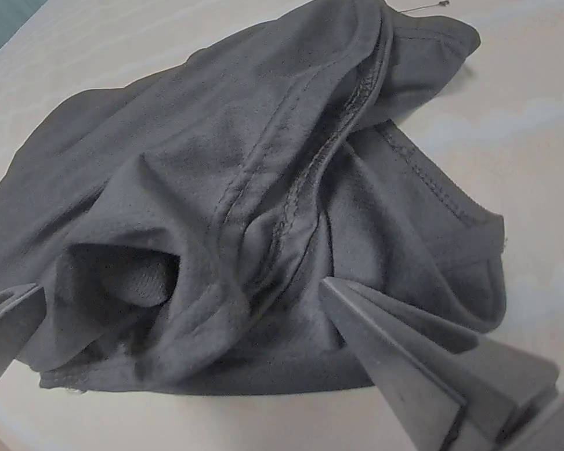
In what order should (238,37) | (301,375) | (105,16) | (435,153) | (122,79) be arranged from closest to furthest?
1. (301,375)
2. (435,153)
3. (238,37)
4. (122,79)
5. (105,16)

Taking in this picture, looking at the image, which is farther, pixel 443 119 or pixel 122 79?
pixel 122 79

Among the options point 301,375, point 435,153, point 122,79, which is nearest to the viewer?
point 301,375

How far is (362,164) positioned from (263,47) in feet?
0.289

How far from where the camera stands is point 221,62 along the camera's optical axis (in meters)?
0.161

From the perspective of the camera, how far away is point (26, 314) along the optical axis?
2.69 inches

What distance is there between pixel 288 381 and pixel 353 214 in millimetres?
65

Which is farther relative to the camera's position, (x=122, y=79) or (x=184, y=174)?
(x=122, y=79)

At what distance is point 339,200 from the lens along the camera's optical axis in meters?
0.128

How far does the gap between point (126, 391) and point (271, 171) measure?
11.4 centimetres

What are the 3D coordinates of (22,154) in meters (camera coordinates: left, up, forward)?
(0.220, 0.050, 0.190)

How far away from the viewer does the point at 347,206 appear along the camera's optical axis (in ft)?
0.414

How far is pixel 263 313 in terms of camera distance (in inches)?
4.64

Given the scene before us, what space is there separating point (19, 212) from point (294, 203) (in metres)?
0.190

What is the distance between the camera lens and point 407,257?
0.113m

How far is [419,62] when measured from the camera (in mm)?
138

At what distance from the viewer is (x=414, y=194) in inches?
4.80

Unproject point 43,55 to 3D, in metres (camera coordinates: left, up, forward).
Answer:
(0.402, 0.282, 0.349)

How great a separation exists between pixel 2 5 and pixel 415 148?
238.7 centimetres

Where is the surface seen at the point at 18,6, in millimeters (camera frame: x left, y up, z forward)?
(1611, 1349, 1054)

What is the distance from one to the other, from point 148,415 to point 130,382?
0.017 meters

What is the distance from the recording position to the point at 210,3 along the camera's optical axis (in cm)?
24.8

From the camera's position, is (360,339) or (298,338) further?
(298,338)
